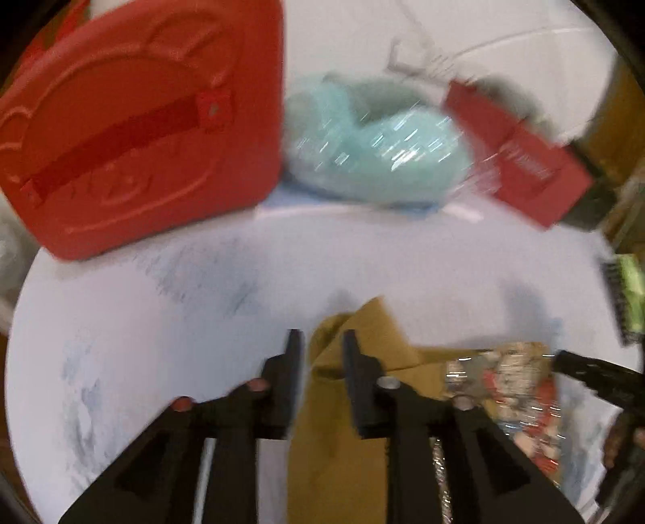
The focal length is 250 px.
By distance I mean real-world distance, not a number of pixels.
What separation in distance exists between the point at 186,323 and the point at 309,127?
0.203 meters

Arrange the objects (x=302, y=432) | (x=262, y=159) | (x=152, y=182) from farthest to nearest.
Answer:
(x=262, y=159)
(x=152, y=182)
(x=302, y=432)

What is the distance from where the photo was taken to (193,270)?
0.667 feet

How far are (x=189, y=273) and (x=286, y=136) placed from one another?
5.94 inches

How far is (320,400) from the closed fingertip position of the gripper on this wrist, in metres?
0.050

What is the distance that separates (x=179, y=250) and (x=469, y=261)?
30.1cm

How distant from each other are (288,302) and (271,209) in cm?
10.4

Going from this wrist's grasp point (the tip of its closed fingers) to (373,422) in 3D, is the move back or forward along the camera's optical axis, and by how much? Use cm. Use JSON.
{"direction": "back", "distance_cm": 6.2}

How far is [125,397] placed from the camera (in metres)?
0.138

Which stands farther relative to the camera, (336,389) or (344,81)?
(344,81)

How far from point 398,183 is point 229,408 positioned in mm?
240

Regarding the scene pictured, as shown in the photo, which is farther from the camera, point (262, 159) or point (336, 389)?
point (262, 159)

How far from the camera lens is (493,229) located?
0.276m

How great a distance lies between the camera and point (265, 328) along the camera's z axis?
0.185 meters

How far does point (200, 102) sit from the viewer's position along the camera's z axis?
127 mm

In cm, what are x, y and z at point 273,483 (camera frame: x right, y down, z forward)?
(-3.2, 14.5, 12.5)

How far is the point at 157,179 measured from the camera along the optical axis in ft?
0.529

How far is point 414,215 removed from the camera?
26.5cm

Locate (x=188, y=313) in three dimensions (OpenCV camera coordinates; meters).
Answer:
(-0.107, 0.033, 0.183)

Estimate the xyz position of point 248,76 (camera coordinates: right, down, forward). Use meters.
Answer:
(-0.049, -0.136, 0.127)

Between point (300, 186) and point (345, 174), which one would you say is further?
point (300, 186)

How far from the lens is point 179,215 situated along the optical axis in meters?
0.207

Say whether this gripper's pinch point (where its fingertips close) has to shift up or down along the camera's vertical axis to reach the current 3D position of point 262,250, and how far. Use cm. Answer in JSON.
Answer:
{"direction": "up", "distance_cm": 5.6}

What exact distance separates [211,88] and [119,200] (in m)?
0.122

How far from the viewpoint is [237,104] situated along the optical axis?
143mm

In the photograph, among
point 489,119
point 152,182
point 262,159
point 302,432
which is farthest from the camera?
point 489,119

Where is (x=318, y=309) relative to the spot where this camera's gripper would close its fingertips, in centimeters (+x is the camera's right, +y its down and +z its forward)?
(0.0, -0.6, 6.7)
